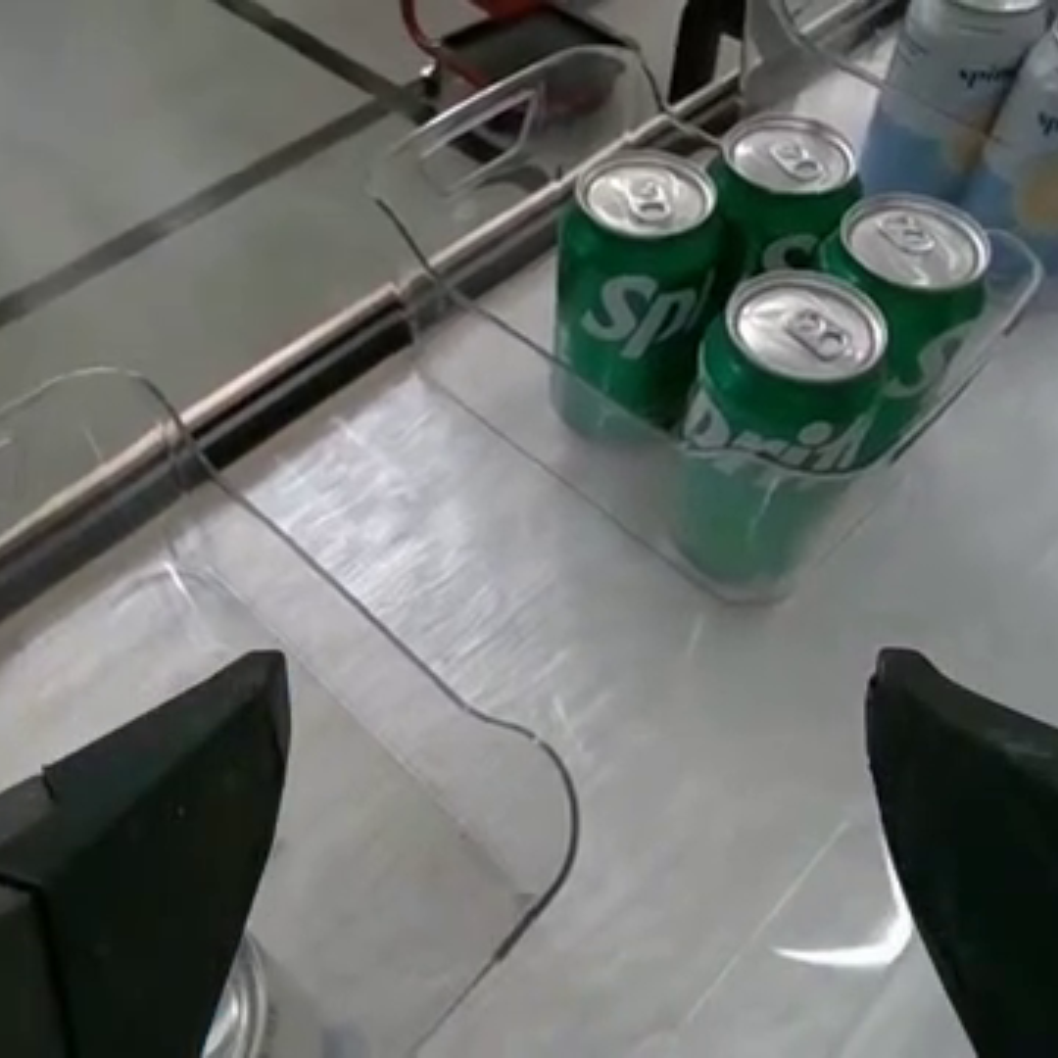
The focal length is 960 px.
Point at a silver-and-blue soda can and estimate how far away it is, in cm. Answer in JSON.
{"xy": [947, 92], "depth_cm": 48.2}
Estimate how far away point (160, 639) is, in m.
0.41
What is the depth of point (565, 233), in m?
0.39
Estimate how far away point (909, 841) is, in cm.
9.3
